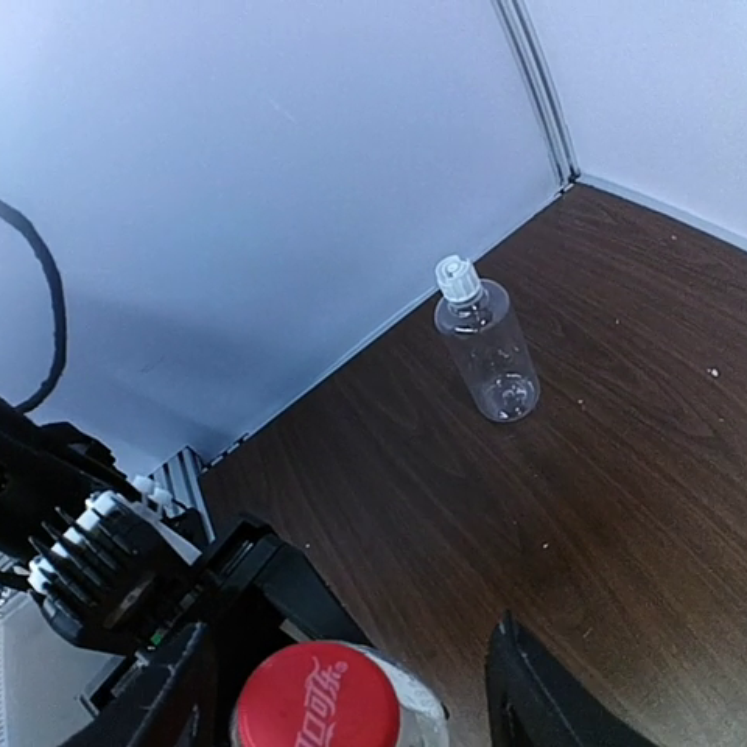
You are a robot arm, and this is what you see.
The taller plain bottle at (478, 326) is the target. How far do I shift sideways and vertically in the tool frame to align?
Right: 4.3 inches, down: 2.0 inches
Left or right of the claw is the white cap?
Right
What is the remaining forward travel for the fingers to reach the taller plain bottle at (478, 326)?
Roughly 13.6 inches
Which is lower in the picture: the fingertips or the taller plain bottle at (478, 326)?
The fingertips
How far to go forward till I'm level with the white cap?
Roughly 13.4 inches
